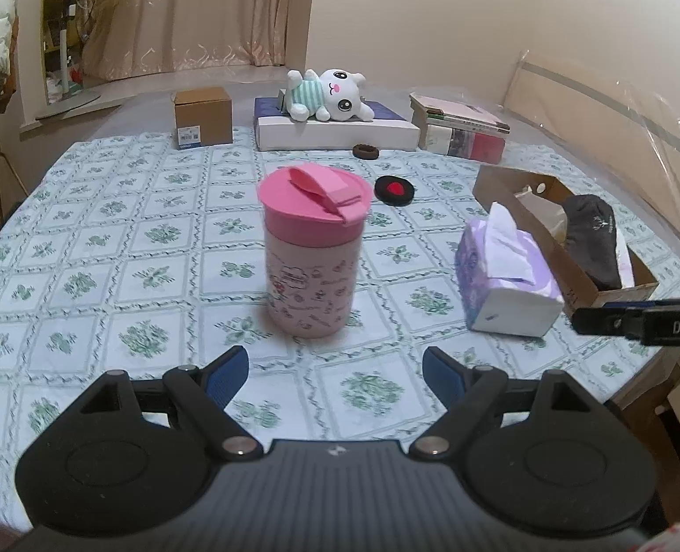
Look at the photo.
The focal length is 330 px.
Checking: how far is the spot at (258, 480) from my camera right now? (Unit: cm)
Roughly 5.0cm
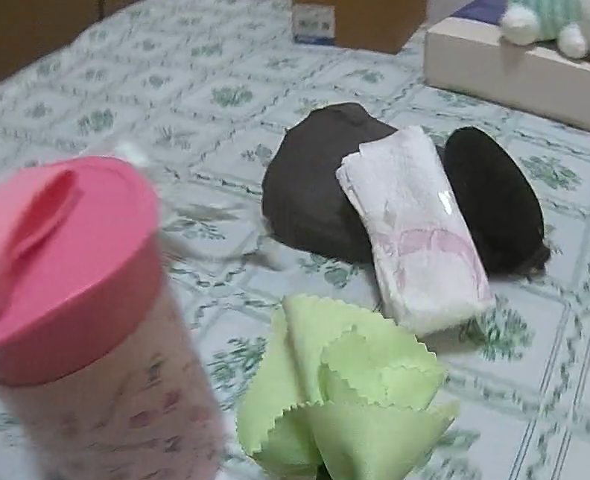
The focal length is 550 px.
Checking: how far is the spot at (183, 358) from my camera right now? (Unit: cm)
Roughly 20.6cm
